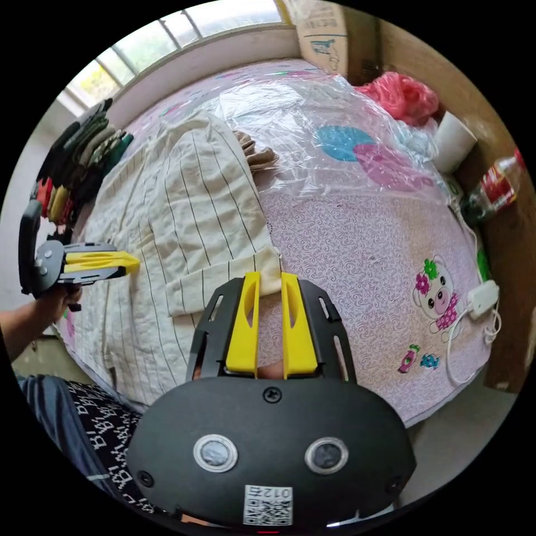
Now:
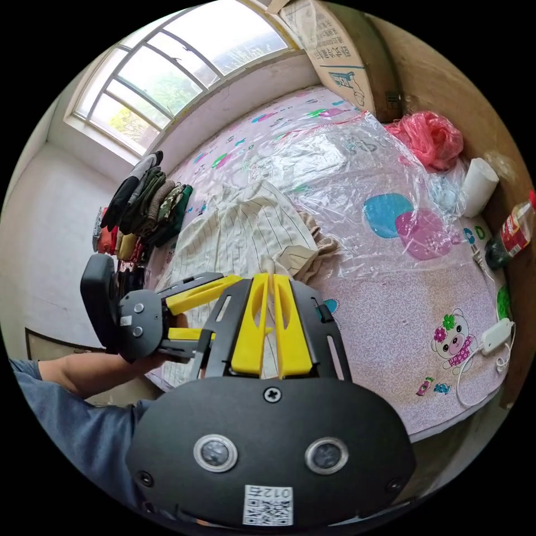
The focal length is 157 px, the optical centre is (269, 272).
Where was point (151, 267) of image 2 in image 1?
[76, 227]
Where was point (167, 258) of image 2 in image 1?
[90, 210]
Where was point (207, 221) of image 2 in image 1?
[132, 158]
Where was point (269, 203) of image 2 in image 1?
[201, 125]
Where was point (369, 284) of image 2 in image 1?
[318, 204]
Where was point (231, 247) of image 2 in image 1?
[149, 179]
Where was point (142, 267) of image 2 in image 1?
[70, 229]
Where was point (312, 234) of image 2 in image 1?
[244, 147]
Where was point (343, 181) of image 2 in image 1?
[294, 112]
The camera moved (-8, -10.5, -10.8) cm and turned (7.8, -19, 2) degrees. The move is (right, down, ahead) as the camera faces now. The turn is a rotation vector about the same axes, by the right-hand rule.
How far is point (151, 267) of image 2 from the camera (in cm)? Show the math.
Match in image 1: (76, 227)
Lens distortion: too large to triangulate
Depth by eye ≈ 92.6 cm
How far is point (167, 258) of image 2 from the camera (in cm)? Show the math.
Match in image 1: (90, 210)
Lens distortion: too large to triangulate
Depth by eye ≈ 81.1 cm
